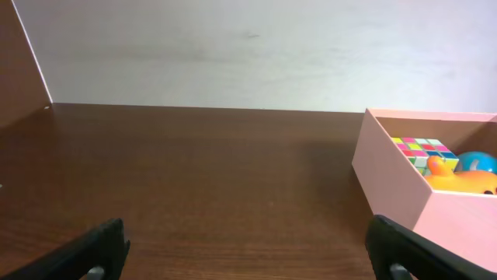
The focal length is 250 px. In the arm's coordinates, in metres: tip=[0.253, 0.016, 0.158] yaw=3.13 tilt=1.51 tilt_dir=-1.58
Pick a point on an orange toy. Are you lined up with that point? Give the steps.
Orange toy: at (477, 182)
Where the gripper would land if lowered vertically: below the picture
Gap right in the picture ≈ 0.265 m
Gap up in the picture ≈ 0.162 m
Picture right, in the arm's axes = (cos(yaw), sin(yaw)) = (cos(3.13), sin(3.13)) = (-1.000, 0.012)
Picture up, in the arm's axes = (-sin(yaw), cos(yaw)) = (-0.012, -1.000)
Move = gap right × picture right + gap up × picture up = 0.265 × (-1.000, 0.012) + 0.162 × (-0.012, -1.000) = (-0.267, -0.159) m
Target = tip + move = (0.253, 0.016) + (-0.267, -0.159) = (-0.014, -0.143) m
Distance to move = √((-0.267)² + (-0.159)²) = 0.311 m
Lined up (within 0.02 m)? 0.311 ≥ 0.02, so no
